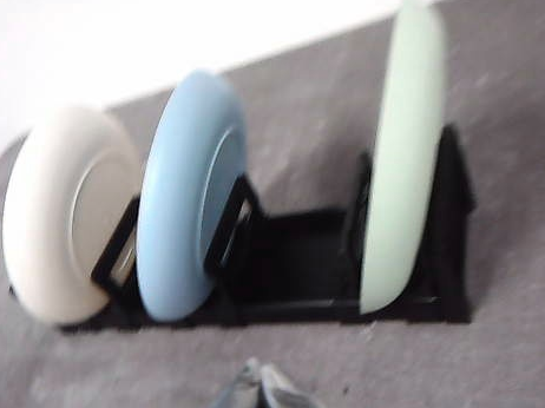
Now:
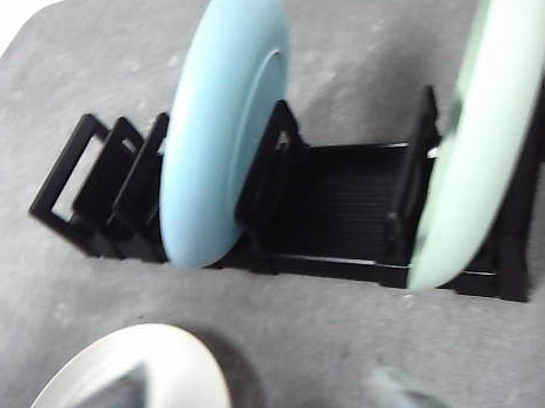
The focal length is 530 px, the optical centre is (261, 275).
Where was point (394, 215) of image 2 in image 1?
[343, 251]
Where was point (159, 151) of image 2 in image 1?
[135, 227]
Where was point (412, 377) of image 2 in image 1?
[376, 401]
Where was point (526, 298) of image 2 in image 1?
[469, 320]
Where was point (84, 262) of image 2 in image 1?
[60, 339]
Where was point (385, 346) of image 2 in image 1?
[349, 376]
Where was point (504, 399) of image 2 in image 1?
out of view
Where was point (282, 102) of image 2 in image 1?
[242, 177]
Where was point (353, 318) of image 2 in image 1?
[319, 356]
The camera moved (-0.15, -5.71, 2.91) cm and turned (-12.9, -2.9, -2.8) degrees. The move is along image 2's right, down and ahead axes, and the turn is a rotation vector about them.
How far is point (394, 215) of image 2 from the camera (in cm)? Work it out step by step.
Match in image 1: (343, 251)
Lens distortion: small
Without the rotation = (343, 251) rotated by (12.9, 2.9, 2.8) degrees = (378, 132)
Disparity in y = 132 - 215 = -83 px
Pixels from centre = 132 - 275 = -143 px
Depth = (focal length * move down - pixels from centre * move ahead) / disparity = (530 * (-5.71) - (-143) * 2.91) / (-83) = (-3026.3 - (-416.13)) / (-83) = -2610.17 / (-83) = 31.4 cm
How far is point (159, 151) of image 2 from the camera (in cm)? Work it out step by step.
Match in image 1: (135, 227)
Lens distortion: small
Without the rotation = (135, 227) rotated by (12.9, 2.9, 2.8) degrees = (163, 97)
Disparity in y = 97 - 151 = -54 px
Pixels from centre = 97 - 275 = -178 px
Depth = (focal length * move down - pixels from centre * move ahead) / disparity = (530 * (-5.71) - (-178) * 2.91) / (-54) = (-3026.3 - (-517.98)) / (-54) = -2508.32 / (-54) = 46.5 cm
